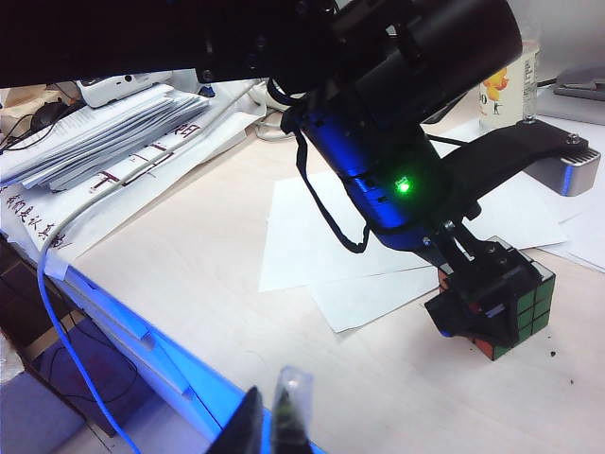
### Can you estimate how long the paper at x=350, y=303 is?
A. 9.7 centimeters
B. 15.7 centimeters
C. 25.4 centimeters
A

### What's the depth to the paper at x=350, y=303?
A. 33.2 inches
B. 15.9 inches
B

